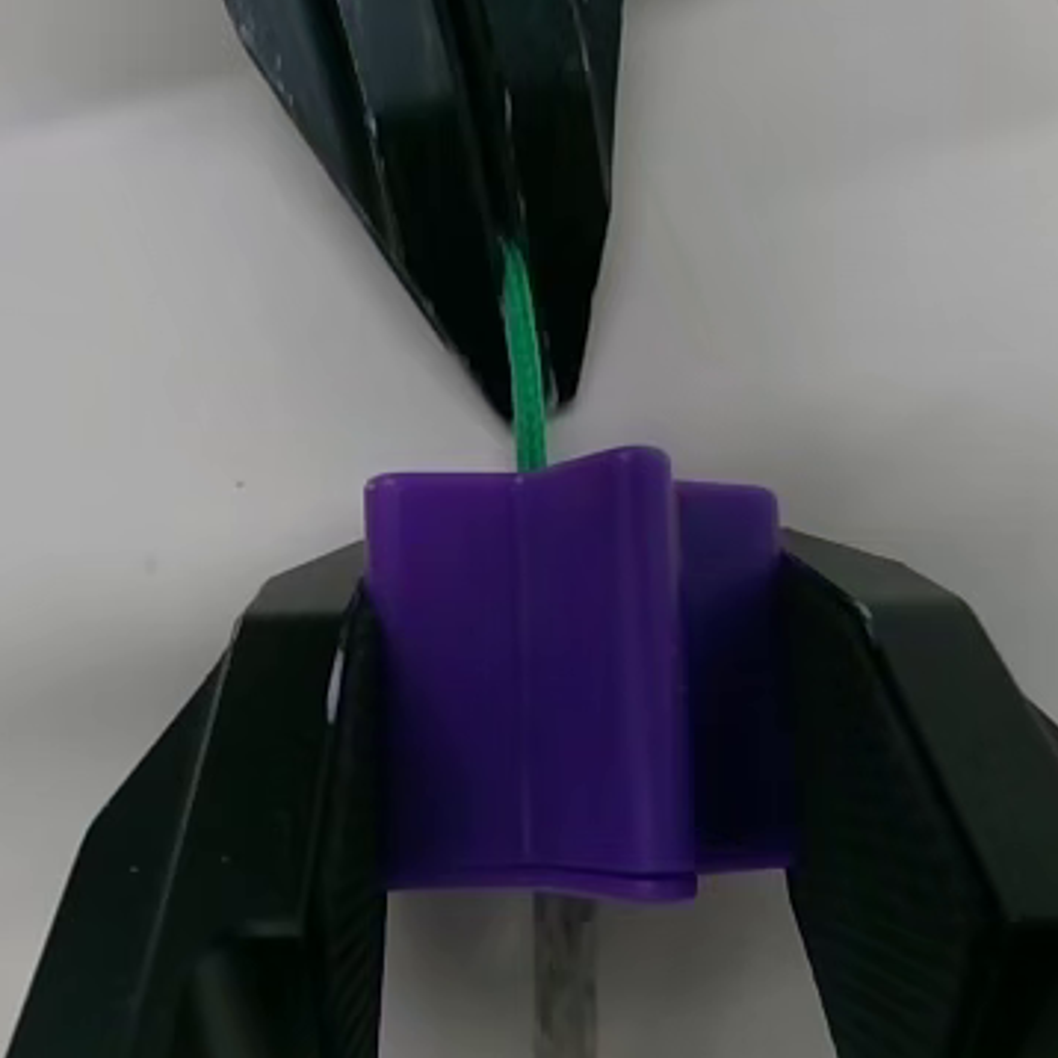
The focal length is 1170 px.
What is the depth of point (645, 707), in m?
0.075
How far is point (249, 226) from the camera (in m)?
0.109
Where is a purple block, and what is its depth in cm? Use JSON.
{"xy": [560, 760], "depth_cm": 7.9}
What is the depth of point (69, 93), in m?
0.112
